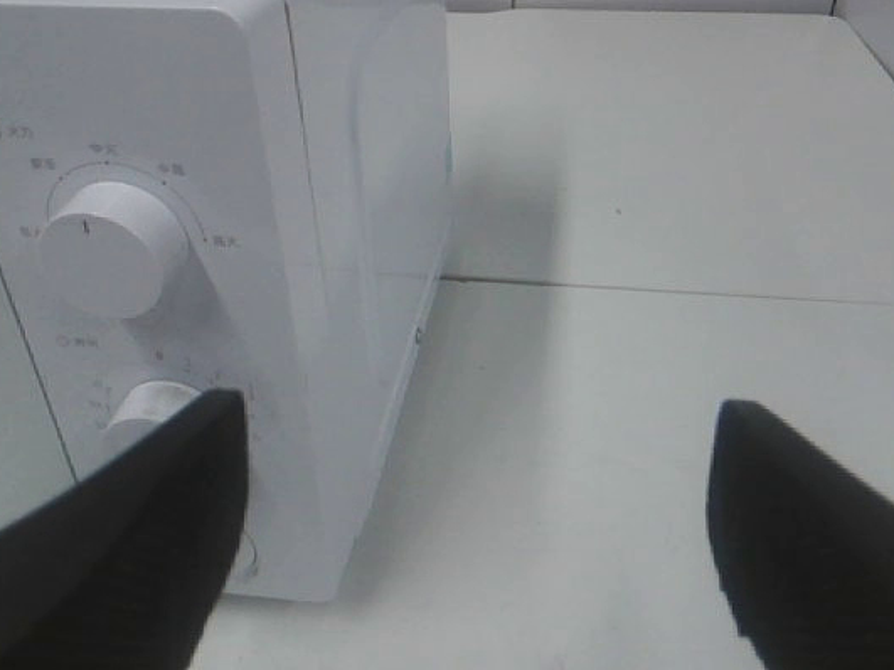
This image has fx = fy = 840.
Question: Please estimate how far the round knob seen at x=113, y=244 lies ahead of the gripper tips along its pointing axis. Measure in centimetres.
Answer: 12 centimetres or so.

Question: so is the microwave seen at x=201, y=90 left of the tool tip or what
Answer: yep

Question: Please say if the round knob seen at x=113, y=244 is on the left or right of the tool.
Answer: Left, I think.

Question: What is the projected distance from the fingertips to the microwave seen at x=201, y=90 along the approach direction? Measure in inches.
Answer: Looks like 5 inches.

